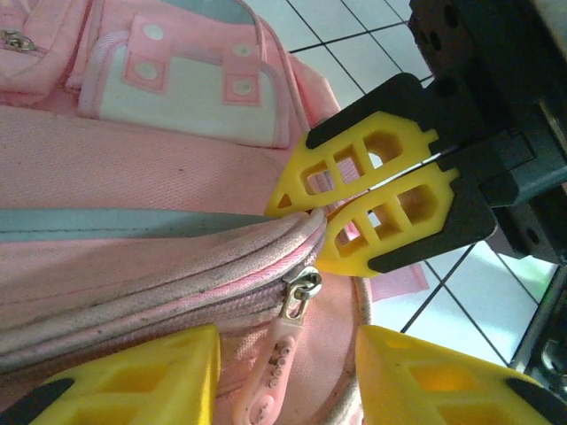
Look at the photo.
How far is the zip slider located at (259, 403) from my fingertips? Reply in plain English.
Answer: The gap from the gripper tips to the zip slider located at (259, 403) is around 1.7cm.
